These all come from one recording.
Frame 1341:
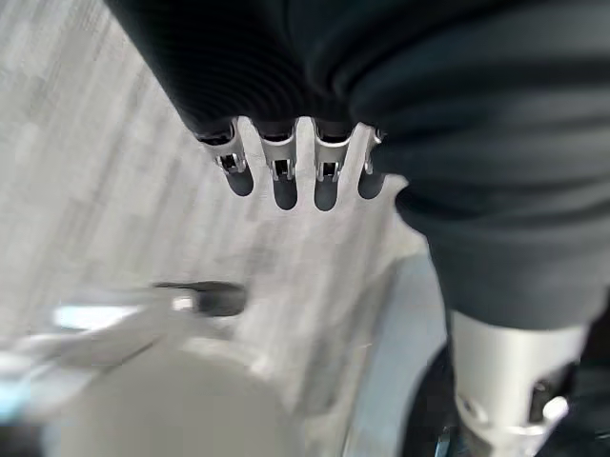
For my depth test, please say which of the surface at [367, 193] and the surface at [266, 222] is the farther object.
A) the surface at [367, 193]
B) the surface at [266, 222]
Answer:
B
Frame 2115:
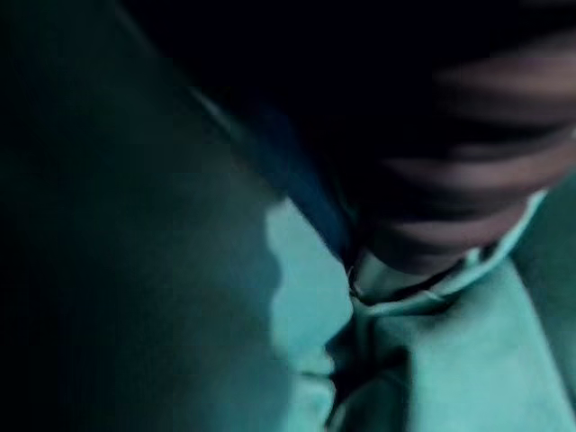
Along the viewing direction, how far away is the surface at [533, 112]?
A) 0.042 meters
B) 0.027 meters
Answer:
A
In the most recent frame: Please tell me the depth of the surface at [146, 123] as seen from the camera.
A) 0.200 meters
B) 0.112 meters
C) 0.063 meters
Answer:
C
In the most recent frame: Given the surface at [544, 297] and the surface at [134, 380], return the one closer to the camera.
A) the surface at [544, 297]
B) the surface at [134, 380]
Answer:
B
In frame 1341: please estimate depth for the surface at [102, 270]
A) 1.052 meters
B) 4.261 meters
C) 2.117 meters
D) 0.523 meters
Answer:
D
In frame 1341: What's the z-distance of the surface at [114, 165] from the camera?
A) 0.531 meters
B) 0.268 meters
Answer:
A
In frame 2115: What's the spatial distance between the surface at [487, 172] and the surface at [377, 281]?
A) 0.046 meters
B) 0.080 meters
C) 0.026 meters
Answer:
A
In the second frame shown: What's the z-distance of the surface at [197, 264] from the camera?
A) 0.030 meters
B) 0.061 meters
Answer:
B
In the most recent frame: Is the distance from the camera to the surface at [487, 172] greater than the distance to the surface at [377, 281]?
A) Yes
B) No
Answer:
B
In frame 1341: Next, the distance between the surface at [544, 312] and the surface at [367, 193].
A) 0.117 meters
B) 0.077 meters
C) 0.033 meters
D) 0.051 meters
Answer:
A
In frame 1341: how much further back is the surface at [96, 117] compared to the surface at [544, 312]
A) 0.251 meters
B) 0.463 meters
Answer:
B
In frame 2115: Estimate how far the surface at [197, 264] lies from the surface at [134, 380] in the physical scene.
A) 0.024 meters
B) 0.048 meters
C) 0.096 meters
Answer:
A
